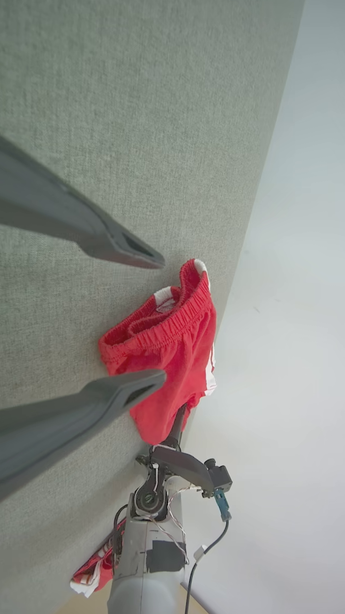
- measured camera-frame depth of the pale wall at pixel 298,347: 554 mm
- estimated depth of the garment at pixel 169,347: 196 mm
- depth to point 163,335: 189 mm
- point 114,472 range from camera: 303 mm
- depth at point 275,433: 623 mm
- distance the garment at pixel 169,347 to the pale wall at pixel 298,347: 461 mm
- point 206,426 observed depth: 741 mm
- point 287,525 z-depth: 645 mm
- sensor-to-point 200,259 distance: 270 mm
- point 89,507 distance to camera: 292 mm
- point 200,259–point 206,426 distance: 630 mm
